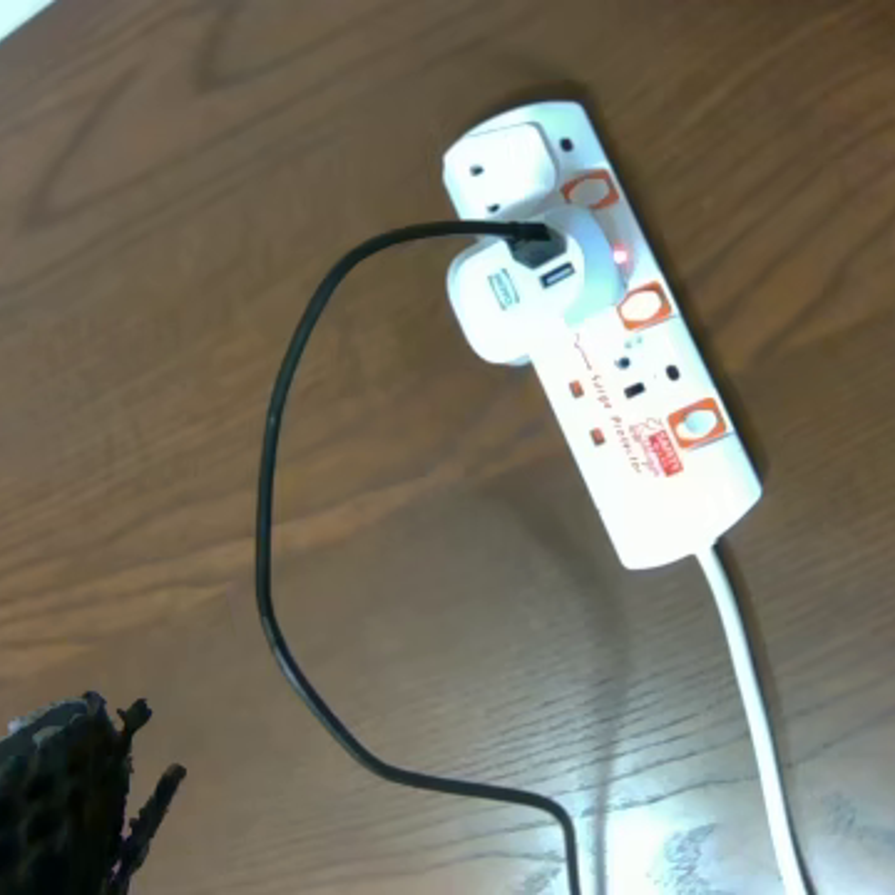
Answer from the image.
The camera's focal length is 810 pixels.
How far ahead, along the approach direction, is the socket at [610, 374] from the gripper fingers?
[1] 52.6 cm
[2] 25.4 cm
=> [2] 25.4 cm
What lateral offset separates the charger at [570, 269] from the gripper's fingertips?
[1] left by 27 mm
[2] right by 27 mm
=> [2] right by 27 mm
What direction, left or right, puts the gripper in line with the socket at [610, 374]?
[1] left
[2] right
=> [2] right
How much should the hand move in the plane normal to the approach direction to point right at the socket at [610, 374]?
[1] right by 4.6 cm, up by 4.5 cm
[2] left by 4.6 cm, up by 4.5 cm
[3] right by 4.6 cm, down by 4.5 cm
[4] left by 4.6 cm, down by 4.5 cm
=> [3] right by 4.6 cm, down by 4.5 cm
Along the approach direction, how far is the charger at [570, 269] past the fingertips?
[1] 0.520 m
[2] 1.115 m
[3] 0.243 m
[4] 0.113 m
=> [3] 0.243 m
